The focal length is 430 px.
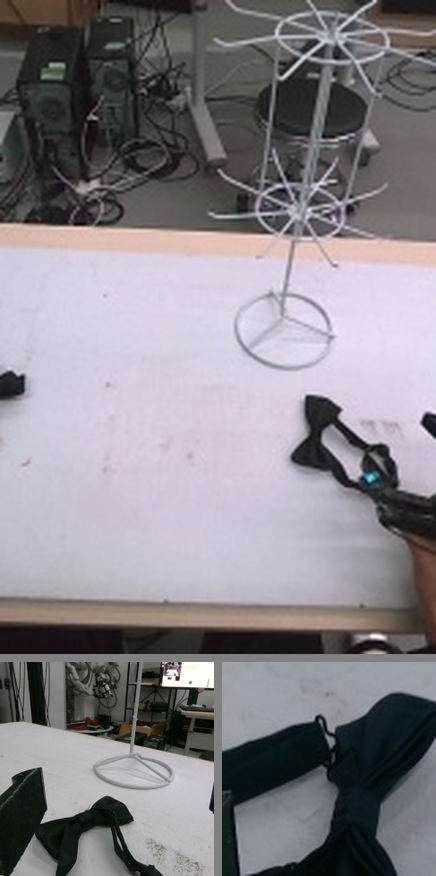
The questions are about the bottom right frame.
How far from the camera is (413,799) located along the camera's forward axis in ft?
0.608

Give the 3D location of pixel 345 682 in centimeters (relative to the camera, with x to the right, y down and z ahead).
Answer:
(0.9, -4.6, 23.4)

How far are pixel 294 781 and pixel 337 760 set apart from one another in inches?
1.09

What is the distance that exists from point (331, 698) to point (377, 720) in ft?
0.161

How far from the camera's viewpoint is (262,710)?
234 millimetres

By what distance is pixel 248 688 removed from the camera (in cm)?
24.6

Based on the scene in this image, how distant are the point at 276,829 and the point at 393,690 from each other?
0.094 m

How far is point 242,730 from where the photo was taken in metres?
0.228

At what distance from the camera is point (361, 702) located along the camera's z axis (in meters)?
0.224

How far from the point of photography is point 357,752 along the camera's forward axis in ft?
0.590

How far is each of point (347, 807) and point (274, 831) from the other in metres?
0.042

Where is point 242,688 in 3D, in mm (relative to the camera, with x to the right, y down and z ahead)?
(-48, -44, 247)

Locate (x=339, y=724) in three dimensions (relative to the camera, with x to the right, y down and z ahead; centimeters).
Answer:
(0.6, -2.2, 21.8)

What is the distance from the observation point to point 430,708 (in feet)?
0.586

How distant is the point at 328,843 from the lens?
0.514 feet

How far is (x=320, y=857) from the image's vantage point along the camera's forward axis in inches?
6.14
